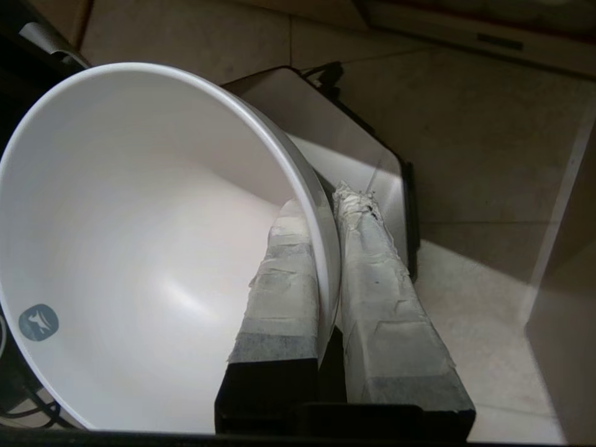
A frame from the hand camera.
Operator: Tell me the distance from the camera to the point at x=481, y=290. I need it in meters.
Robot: 0.708
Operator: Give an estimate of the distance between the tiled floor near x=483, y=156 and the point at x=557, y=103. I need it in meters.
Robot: 0.137
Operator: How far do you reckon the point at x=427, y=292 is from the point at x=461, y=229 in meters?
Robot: 0.132
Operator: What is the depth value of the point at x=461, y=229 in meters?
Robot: 0.726
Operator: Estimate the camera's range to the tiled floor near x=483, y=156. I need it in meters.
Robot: 0.714
